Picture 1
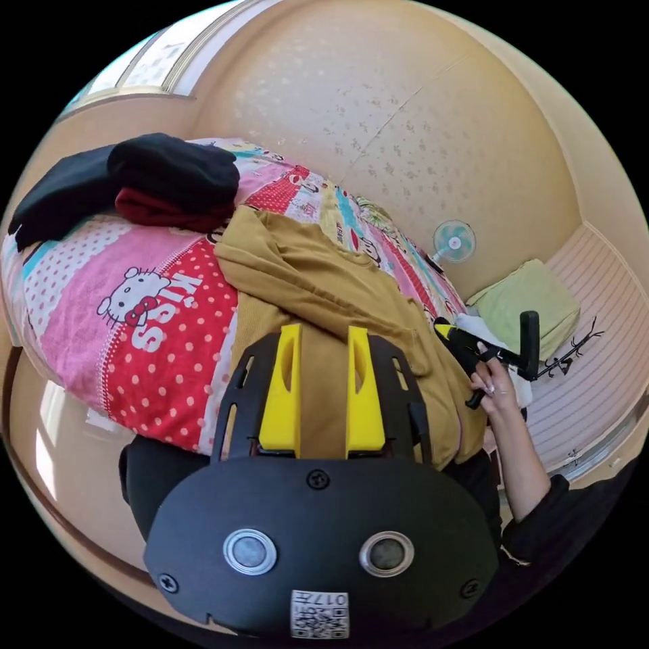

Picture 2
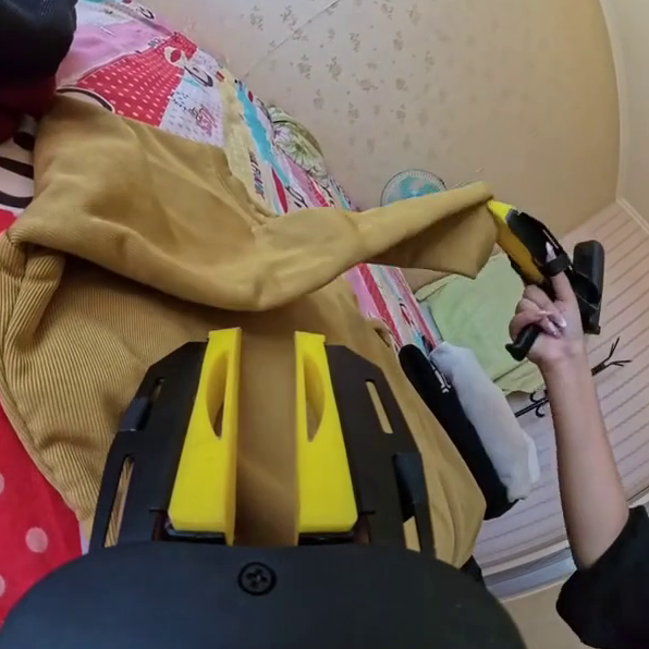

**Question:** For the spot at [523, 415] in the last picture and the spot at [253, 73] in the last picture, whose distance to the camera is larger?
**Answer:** spot at [523, 415] in the last picture

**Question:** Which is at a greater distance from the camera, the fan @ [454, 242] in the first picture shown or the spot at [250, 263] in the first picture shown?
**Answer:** fan @ [454, 242] in the first picture shown

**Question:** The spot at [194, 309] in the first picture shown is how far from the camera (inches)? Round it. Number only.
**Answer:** 8

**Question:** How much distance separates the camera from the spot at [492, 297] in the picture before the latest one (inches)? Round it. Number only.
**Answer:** 74

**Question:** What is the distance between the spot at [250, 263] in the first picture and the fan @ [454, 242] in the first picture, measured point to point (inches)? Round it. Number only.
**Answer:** 72

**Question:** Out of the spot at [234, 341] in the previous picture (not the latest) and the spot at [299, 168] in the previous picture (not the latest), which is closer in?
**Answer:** spot at [234, 341] in the previous picture (not the latest)

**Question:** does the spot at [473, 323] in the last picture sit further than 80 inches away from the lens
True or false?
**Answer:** true

